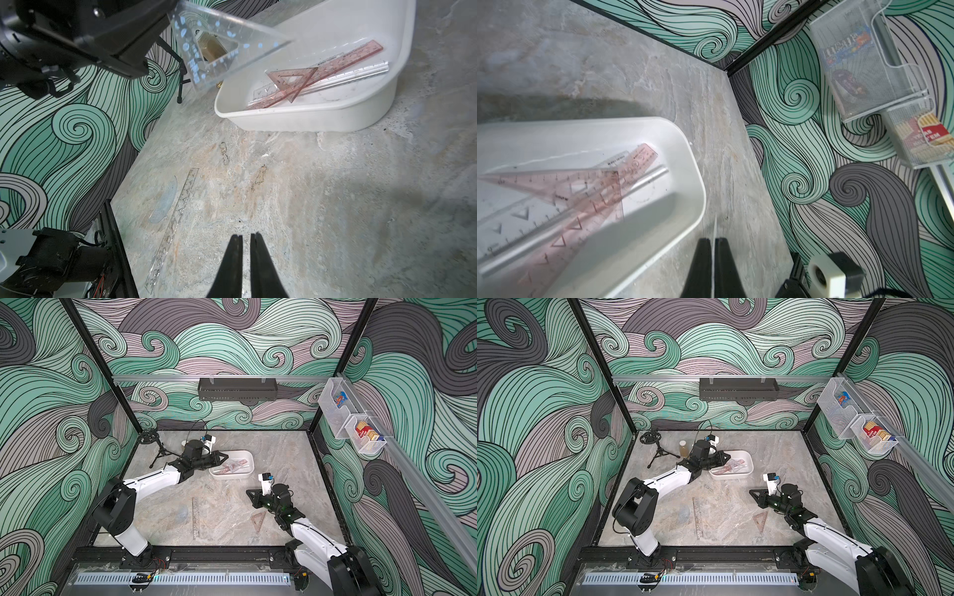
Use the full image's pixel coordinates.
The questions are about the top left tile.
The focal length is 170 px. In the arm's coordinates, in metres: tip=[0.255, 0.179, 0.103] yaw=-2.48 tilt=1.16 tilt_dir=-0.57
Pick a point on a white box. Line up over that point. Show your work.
White box: pixel (361, 113)
Where the gripper would land: (307, 252)
Error right in the image ≈ 0.082 m
Error up in the image ≈ 0.100 m
Image right, in the arm's axes = (cos(yaw), sin(yaw)) = (cos(-2.48), sin(-2.48)) = (-0.789, -0.614)
Image up, in the arm's axes = (-sin(yaw), cos(yaw)) = (0.614, -0.789)
Move = error right × image right + error up × image up = 0.082 × (-0.789, -0.614) + 0.100 × (0.614, -0.789) = (-0.003, -0.129) m
Target = tip + move = (0.255, 0.179) + (-0.003, -0.129) = (0.252, 0.050) m
Distance to move = √((-0.003)² + (-0.129)²) = 0.129 m
Lined up already (within 0.02 m)? 0.129 ≥ 0.02, so no
